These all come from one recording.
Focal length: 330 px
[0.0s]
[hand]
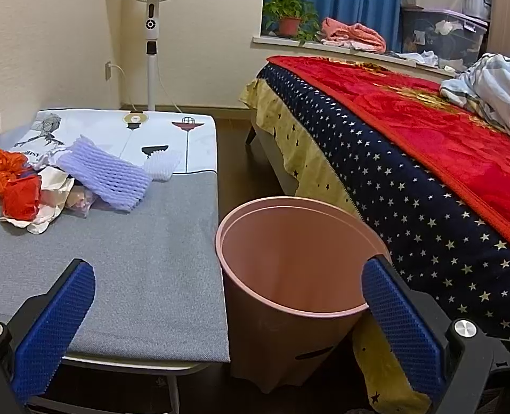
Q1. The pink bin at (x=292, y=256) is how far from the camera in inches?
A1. 23.1

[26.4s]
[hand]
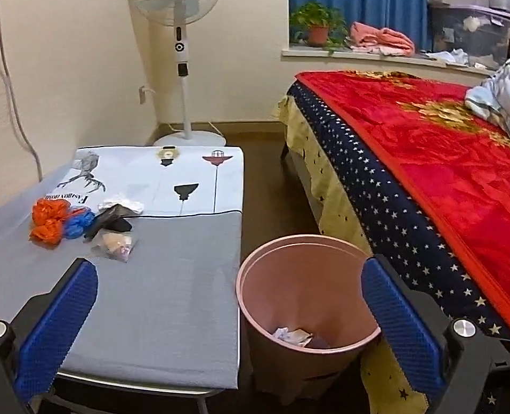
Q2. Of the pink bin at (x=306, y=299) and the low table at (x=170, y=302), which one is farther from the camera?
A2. pink bin

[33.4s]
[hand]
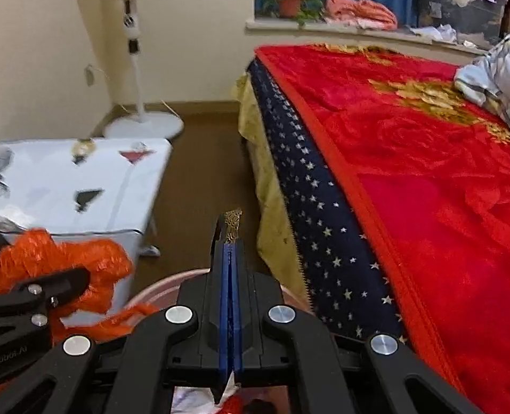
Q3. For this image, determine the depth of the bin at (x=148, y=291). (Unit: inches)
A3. 15.4

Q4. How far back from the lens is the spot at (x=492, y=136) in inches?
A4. 19.6

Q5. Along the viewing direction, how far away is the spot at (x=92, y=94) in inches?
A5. 52.7

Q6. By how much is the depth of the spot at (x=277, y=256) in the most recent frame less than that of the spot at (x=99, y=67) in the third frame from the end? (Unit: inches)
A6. 27.0

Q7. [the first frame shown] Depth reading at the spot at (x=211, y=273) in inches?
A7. 14.3

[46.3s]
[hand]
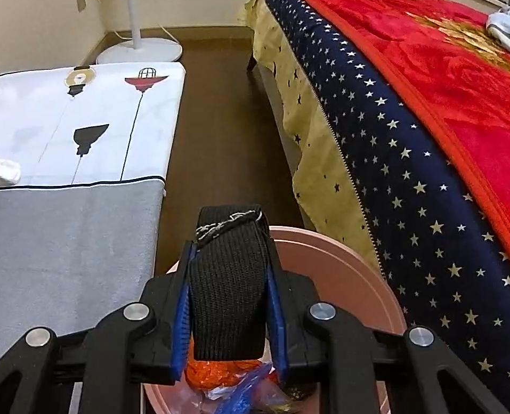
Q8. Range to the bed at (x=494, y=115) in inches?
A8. 11.1

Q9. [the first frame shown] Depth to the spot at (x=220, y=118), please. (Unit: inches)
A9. 74.4

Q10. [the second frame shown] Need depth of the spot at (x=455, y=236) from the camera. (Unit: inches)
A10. 14.5

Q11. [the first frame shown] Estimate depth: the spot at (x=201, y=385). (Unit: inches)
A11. 21.3

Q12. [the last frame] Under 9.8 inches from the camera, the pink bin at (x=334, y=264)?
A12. nope

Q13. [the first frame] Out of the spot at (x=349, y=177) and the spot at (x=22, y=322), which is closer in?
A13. spot at (x=22, y=322)

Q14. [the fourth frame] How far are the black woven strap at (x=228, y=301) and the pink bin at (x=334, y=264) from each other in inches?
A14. 10.5

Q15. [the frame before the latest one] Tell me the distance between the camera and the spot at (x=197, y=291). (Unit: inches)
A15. 3.9

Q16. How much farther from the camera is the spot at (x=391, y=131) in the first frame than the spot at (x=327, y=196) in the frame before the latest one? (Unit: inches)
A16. 4.9

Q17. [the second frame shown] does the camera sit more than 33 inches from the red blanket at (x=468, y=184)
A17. nope

